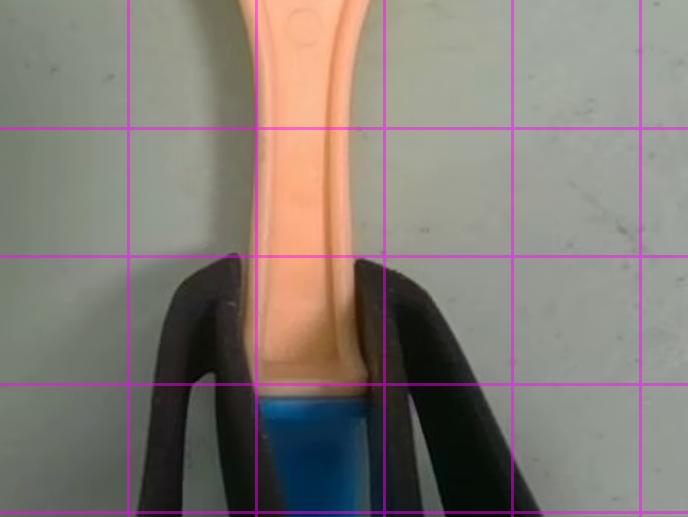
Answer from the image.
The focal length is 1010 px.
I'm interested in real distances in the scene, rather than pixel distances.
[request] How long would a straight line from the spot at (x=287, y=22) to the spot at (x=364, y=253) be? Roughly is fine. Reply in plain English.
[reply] That's roughly 0.03 metres.
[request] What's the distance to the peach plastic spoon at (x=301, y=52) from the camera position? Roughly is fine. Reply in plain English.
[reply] The peach plastic spoon at (x=301, y=52) sits about 0.11 metres away.
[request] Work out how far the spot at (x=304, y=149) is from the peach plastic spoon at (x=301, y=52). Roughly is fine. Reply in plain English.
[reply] It's about 0.01 metres.
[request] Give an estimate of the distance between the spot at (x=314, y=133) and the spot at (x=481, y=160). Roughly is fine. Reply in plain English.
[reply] Close to 0.02 metres.
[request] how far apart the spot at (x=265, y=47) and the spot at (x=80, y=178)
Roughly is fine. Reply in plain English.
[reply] I get 0.03 metres.
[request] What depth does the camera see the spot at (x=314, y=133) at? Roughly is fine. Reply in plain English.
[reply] Close to 0.11 metres.
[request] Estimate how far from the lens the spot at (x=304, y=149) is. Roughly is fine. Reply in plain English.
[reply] The depth is 0.11 metres.
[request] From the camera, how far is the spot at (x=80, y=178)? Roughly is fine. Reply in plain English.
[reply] That's 0.12 metres.
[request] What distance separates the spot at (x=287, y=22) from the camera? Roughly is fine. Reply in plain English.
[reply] Somewhere near 0.11 metres.
